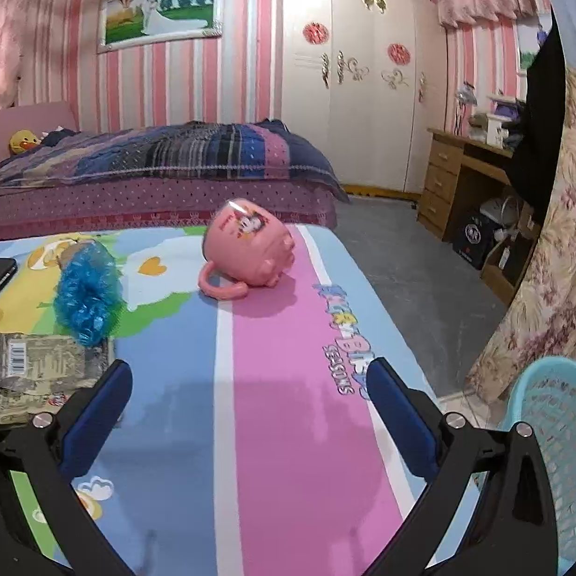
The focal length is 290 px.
Trimming a strip off just one side edge, which side, left or right, would you crop to cut out the pink mug but keep the wrapper?
Right.
Counting sideways only, which of the pink mug or the wrapper sits farther from the left side of the frame?
The pink mug.
A horizontal line sweeps down the photo from the top edge. Which of the pink mug or the wrapper does it touch first?
The pink mug.
